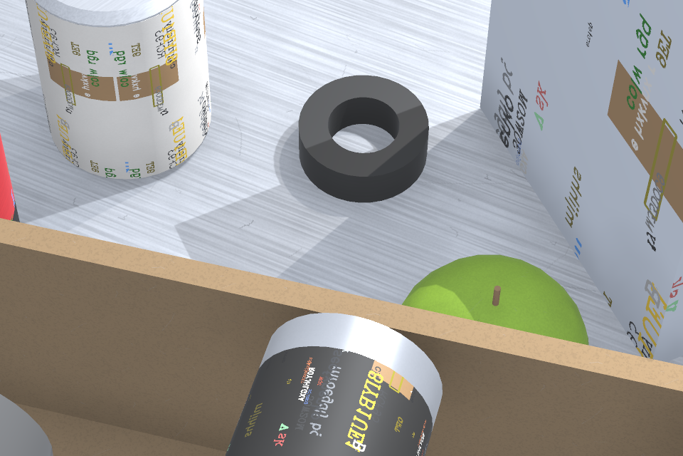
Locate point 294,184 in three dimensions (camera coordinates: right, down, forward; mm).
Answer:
(-21, -20, 831)

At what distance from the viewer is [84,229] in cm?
81.5

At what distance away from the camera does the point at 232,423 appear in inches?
28.64

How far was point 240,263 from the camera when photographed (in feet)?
2.642

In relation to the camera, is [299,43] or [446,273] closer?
[446,273]

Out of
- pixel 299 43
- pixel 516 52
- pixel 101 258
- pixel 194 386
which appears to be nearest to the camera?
pixel 101 258

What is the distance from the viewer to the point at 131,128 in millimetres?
797

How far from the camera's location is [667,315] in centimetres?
74.3

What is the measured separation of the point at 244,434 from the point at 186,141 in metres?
0.245

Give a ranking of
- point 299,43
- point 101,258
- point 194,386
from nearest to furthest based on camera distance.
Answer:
point 101,258 → point 194,386 → point 299,43

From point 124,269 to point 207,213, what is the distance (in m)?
0.166

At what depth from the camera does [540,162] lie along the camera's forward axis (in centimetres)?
81.0

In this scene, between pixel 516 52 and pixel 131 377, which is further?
pixel 516 52

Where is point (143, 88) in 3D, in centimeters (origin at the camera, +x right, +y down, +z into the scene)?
(-8.3, -5.8, 77.9)

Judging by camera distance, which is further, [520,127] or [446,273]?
[520,127]

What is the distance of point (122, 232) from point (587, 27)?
229 mm

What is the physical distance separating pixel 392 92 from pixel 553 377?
23.0cm

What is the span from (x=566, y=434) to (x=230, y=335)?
0.127 m

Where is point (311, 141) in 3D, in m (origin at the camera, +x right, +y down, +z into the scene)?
(-0.013, -0.038, 0.821)

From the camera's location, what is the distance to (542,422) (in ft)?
2.193

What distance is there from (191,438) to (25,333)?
0.083m

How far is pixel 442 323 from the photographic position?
64.5 centimetres

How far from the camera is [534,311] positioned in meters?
0.707
